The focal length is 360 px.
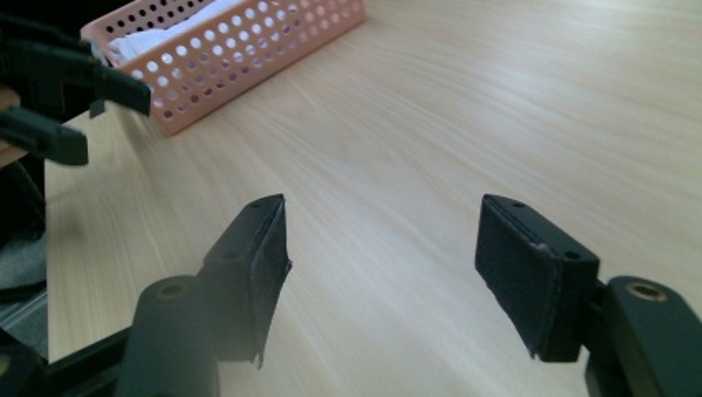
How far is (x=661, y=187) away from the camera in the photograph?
199 mm

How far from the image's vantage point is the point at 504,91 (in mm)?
285

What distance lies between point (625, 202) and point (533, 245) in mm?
168

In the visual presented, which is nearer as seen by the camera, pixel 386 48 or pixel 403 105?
pixel 403 105

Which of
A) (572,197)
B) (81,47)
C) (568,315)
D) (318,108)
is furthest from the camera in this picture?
(318,108)

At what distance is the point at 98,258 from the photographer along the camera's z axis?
0.282 meters

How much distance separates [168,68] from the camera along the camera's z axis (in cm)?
33.6

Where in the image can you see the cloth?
(156, 33)

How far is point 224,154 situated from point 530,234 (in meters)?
0.299

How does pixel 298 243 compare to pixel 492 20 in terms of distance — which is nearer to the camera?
pixel 298 243

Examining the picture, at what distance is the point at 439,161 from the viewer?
0.255 meters

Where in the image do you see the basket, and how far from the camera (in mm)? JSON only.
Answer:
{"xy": [250, 57], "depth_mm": 374}

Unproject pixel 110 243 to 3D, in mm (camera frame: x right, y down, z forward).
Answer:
(-195, 37, 290)

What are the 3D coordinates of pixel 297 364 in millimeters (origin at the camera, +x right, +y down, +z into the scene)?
(-28, 88, 188)

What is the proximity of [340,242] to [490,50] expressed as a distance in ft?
0.758

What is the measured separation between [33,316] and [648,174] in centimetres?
167.4

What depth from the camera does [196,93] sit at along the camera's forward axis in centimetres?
36.3

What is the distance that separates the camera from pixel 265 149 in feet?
1.044

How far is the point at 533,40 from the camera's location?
1.049 ft
